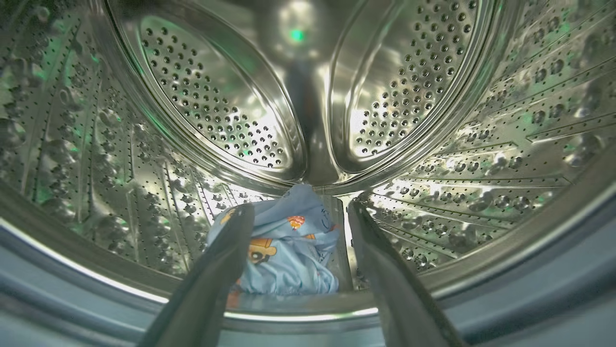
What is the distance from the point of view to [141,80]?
0.293 meters

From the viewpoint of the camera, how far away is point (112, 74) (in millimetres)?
274

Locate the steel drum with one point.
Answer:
[216, 111]

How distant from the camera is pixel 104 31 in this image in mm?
259

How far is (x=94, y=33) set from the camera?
0.254 m

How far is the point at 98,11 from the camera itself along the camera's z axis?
249 mm

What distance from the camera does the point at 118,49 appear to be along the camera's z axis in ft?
0.892
